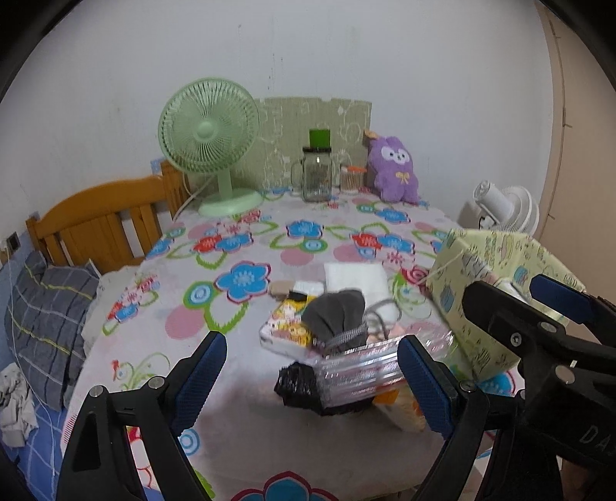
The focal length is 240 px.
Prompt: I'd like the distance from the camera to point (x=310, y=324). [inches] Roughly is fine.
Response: 8 inches

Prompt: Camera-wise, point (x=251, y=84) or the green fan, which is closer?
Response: The green fan

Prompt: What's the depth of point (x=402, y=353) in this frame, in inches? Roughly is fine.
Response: 4 inches

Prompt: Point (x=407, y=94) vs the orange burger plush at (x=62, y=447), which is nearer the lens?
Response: Not in view

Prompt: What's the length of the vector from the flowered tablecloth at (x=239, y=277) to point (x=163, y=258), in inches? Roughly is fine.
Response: 7 inches

